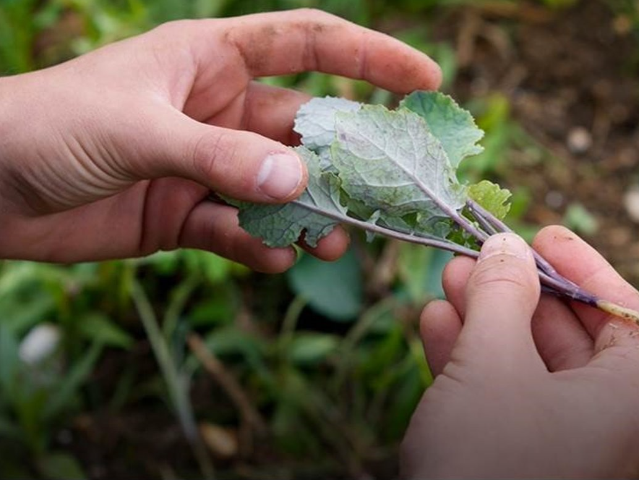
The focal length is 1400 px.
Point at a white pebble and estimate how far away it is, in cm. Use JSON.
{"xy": [39, 343], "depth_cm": 78.5}
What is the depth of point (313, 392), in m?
0.787
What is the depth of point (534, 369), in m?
0.504
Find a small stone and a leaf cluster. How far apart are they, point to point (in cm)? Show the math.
Small stone: pixel (219, 440), depth ≈ 78.1 cm
Leaf cluster: pixel (381, 173), depth ≈ 57.2 cm
Offset across the image ≈ 16.0 cm
Depth offset = 78.1 - 57.2 = 20.9 cm
Distance = √(offset across the image² + depth offset²) = √(16.0² + 20.9²) = 26.3 cm
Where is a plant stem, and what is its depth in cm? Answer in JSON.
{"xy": [392, 233], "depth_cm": 57.6}
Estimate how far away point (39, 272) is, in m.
0.780
